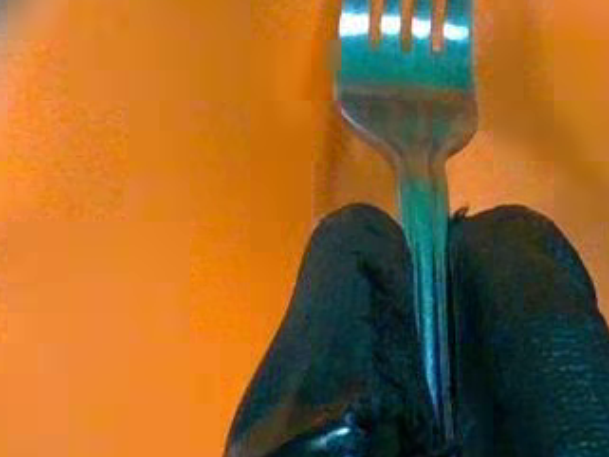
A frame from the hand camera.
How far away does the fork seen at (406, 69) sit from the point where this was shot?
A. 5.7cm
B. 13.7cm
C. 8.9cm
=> B.
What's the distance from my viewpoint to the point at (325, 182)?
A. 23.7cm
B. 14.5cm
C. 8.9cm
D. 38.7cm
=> B.
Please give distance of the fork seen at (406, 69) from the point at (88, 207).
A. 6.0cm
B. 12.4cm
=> A.
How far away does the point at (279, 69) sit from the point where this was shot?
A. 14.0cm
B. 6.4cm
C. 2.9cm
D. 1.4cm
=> A.
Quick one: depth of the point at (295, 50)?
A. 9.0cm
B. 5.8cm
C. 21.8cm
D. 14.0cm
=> D.
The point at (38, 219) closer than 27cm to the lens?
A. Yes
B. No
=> A.
